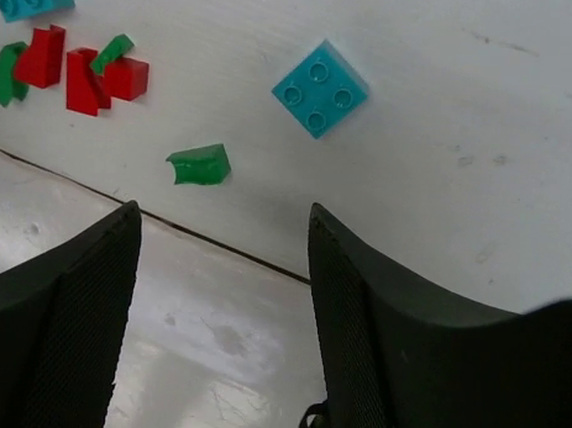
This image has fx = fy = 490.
**If the image were flipped only top to bottom, which side of the light blue brick near (324, 89) would the green lego near (203, 165) be on, right or left?
1. right 2. left**
2.

**A crop window is centered on the green lego near (203, 165). To re-center it on the light blue brick near (324, 89), which way should it slide, right or left?
1. left 2. right**
2.

